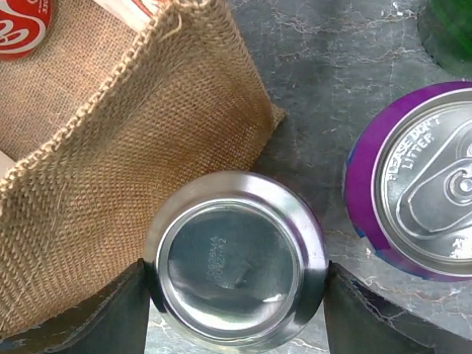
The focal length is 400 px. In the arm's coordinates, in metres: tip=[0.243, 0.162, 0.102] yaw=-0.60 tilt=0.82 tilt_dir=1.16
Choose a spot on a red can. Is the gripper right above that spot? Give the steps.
Red can: pixel (236, 261)
Going straight down, the gripper lands at: (238, 277)
Error right in the picture ≈ 0.003 m
Error up in the picture ≈ 0.009 m
Picture right, in the arm's axes = (cos(yaw), sin(yaw)) = (cos(-0.60), sin(-0.60)) = (0.825, -0.565)
Picture up, in the arm's axes = (-sin(yaw), cos(yaw)) = (0.565, 0.825)
Move = error right * picture right + error up * picture up = 0.003 * (0.825, -0.565) + 0.009 * (0.565, 0.825) = (0.008, 0.006) m
Goal = tip + move = (0.243, 0.162) + (0.008, 0.006) = (0.251, 0.168) m
Distance to move = sqrt(0.008^2 + 0.006^2) = 0.010 m
Lined up (within 0.02 m)? 0.010 < 0.02, so yes
